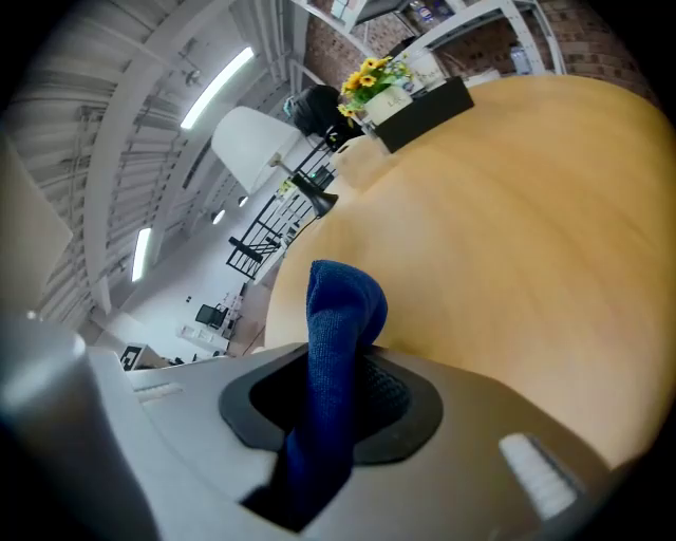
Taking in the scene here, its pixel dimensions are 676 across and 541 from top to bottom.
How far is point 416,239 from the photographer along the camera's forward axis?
165mm

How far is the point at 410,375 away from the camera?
0.202 feet

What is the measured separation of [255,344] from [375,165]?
2668 millimetres

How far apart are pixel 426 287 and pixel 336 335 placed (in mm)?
93

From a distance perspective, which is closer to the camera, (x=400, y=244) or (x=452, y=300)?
(x=452, y=300)

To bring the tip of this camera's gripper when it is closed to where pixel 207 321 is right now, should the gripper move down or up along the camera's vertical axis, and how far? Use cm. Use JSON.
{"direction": "down", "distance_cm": 119.5}

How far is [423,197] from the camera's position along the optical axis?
7.51 inches

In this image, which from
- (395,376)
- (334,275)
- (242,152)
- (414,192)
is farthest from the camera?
(242,152)

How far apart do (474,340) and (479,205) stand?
0.129 m

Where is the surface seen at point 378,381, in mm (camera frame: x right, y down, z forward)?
(22, 60, 71)

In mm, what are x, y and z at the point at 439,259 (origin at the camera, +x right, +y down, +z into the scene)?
(96, -6, 133)

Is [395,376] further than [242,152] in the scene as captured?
No

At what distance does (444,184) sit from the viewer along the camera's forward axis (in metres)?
0.173

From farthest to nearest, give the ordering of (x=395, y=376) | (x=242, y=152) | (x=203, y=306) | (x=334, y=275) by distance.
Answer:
(x=203, y=306) > (x=242, y=152) > (x=334, y=275) > (x=395, y=376)

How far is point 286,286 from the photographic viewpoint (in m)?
0.366

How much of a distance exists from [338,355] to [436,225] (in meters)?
0.159

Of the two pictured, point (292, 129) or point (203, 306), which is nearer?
point (292, 129)

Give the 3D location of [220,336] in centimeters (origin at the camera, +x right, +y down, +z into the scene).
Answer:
(-262.9, 160.6, 301.8)

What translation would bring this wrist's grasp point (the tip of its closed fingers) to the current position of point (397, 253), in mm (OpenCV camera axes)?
(78, -68, 70)

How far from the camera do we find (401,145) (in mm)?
329

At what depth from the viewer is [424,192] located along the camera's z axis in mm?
193

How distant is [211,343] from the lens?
281.9 cm

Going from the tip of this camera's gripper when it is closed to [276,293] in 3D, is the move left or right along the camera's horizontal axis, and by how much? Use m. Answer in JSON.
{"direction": "left", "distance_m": 0.147}

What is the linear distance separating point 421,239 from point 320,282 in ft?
0.413

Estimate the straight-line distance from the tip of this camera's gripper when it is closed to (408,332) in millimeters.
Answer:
69

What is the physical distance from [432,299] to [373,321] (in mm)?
56

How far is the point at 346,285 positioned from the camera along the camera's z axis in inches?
3.83
